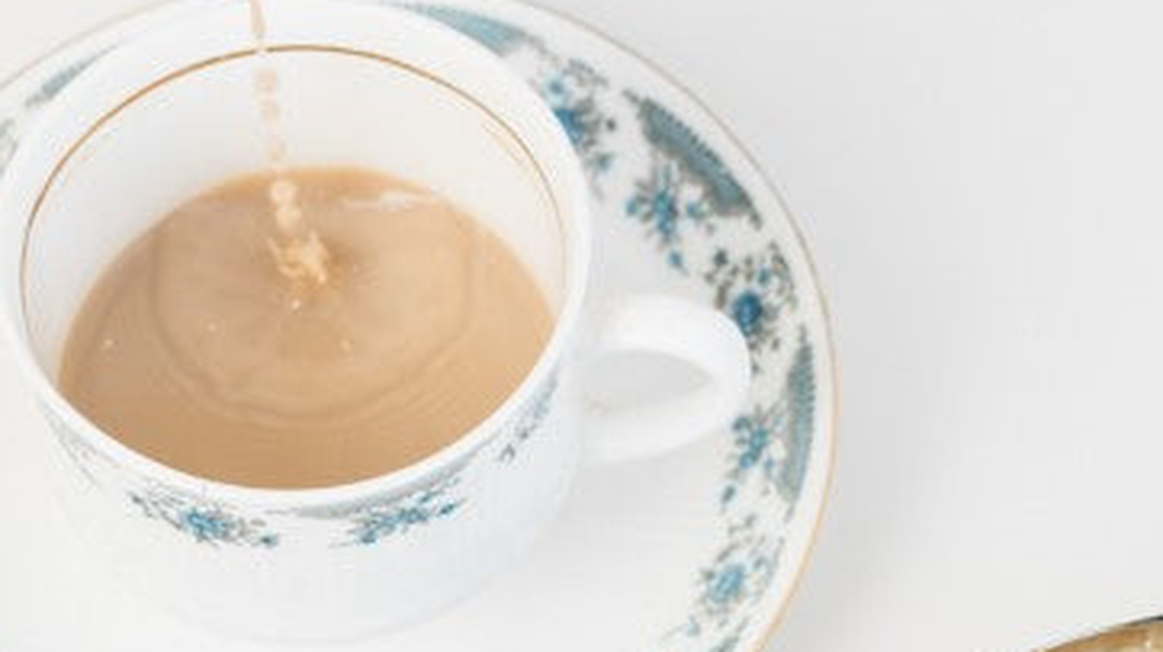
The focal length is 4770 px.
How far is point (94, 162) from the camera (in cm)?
67.9
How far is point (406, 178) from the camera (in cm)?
70.1
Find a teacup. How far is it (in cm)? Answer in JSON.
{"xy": [377, 126], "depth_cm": 69.6}
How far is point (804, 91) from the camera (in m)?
0.752
